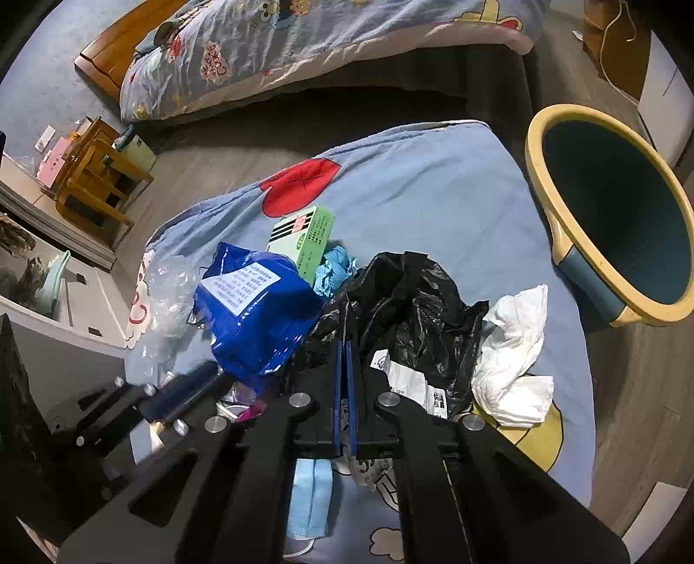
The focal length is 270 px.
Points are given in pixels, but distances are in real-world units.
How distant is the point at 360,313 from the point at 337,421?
0.241 feet

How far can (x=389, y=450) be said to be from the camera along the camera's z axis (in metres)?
0.07

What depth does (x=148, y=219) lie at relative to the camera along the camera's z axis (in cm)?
86.0

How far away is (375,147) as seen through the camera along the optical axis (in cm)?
24.9

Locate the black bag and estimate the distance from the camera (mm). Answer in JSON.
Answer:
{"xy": [412, 313], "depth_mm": 150}

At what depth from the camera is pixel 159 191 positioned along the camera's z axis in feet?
2.99

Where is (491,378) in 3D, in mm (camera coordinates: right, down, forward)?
(92, 59, 141)

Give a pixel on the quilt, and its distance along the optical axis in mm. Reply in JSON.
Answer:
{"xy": [433, 195], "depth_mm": 214}

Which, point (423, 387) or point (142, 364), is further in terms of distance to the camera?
point (142, 364)

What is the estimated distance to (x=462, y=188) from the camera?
206 mm

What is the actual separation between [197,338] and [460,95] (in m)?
0.55

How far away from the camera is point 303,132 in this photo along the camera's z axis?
2.222ft

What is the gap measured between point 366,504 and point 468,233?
0.22 meters

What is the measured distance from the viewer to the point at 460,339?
14.5 cm

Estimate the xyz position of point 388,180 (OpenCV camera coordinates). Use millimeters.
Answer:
(42, -97, 234)

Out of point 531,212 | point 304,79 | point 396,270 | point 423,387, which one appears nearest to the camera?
point 423,387

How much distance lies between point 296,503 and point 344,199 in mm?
258

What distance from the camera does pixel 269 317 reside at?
5.73 inches

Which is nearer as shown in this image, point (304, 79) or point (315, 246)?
point (315, 246)
